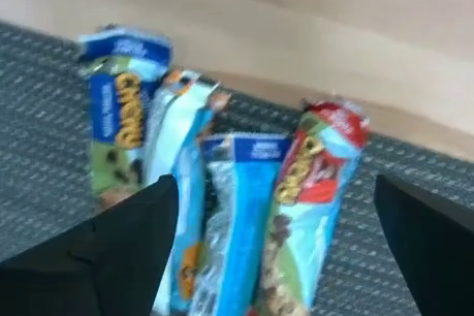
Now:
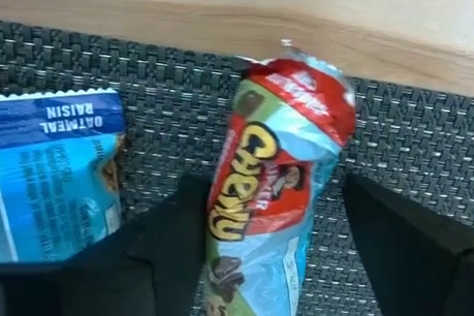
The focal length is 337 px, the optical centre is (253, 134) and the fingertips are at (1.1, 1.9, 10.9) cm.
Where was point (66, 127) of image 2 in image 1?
[264, 155]
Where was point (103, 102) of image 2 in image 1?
[281, 144]
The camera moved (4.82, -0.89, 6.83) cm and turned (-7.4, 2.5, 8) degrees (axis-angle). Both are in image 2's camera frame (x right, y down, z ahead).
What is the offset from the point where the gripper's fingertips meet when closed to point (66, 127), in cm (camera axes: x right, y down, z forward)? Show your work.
Match in image 1: (264, 155)
Lens distortion: small
With the camera's turn undone = (264, 155) rotated by (7.4, -2.5, -8) degrees = (249, 111)
Shift in x = 249 - 66 = 183 px
Pixels from centre = 249 - 253 = -4 px
Depth = (focal length * move right - pixels from centre * move ahead) / shift = (337 * 4.82 - (-4) * 6.83) / 183 = (1624.34 - (-27.32)) / 183 = 1651.66 / 183 = 9.0 cm
Right of the camera = (x - centre x) * depth / focal length = (66 - 253) * 9.0 / 337 = -5.0 cm
Down from the camera = (y - centre y) * depth / focal length = (127 - 134) * 9.0 / 337 = -0.2 cm
From the fingertips = (right, down, depth) - fingertips = (-5.0, -0.2, 9.0) - (1.1, 1.9, 10.9) = (-6.1, -2.1, -1.9) cm
Between the fingers? no
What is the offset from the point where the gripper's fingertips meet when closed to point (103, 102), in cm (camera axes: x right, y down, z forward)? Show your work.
Match in image 1: (281, 144)
Lens distortion: small
With the camera's turn undone = (281, 144) rotated by (7.4, -2.5, -8) degrees = (264, 98)
Shift in x = 264 - 103 = 161 px
Pixels from centre = 264 - 253 = 11 px
Depth = (focal length * move right - pixels from centre * move ahead) / shift = (337 * 4.82 - 11 * 6.83) / 161 = (1624.34 - 75.13) / 161 = 1549.21 / 161 = 9.6 cm
Right of the camera = (x - centre x) * depth / focal length = (103 - 253) * 9.6 / 337 = -4.3 cm
Down from the camera = (y - centre y) * depth / focal length = (102 - 134) * 9.6 / 337 = -0.9 cm
From the fingertips = (right, down, depth) - fingertips = (-4.3, -0.9, 9.6) - (1.1, 1.9, 10.9) = (-5.4, -2.8, -1.3) cm
Between the fingers? no
